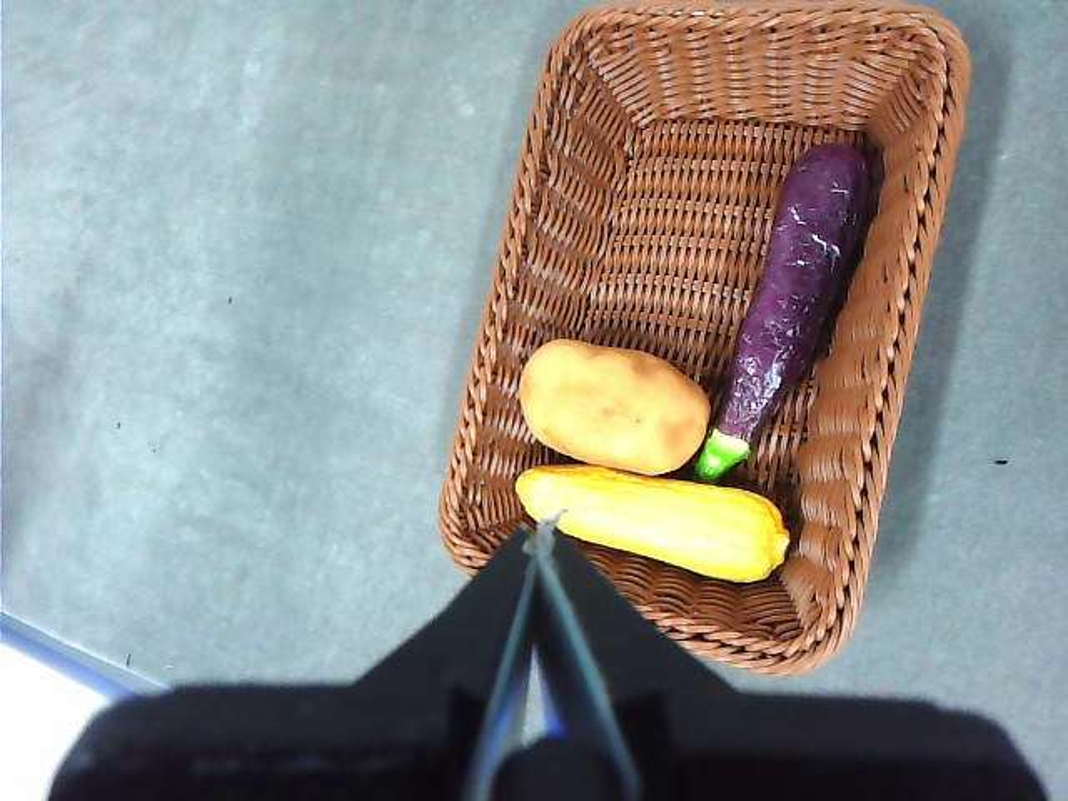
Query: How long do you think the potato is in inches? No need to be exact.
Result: 4 inches
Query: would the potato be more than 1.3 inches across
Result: Yes
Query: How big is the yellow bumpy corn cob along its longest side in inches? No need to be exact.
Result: 5 inches
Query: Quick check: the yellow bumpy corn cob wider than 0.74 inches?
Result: Yes
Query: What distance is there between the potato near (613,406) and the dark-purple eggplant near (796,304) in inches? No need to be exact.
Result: 4 inches
